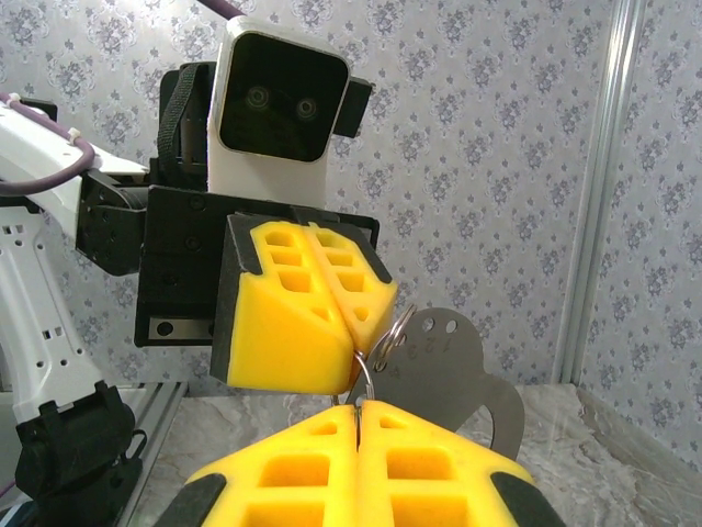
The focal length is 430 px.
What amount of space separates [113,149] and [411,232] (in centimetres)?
50.0

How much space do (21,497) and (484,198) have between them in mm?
773

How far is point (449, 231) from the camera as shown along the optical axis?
2.529 ft

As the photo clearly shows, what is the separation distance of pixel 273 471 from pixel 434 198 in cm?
71.6

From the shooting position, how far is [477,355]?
0.137 metres

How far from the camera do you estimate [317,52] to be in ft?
0.493

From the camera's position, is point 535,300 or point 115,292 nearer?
point 115,292

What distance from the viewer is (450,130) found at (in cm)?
73.4

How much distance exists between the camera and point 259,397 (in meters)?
0.709

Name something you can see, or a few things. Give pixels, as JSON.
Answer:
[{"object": "flat metal tag", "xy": [455, 379]}]

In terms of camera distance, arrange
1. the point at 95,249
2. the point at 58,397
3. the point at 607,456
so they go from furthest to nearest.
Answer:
the point at 607,456
the point at 58,397
the point at 95,249

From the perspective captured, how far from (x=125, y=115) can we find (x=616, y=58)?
819mm

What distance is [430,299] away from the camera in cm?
79.2

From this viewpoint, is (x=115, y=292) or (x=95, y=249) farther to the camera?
(x=115, y=292)

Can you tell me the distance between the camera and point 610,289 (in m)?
0.773

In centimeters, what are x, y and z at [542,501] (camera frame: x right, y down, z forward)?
(2.5, 3.2, 5.7)

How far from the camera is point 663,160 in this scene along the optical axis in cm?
66.8

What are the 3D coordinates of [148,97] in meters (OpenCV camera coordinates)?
(-0.311, -0.255, 0.649)
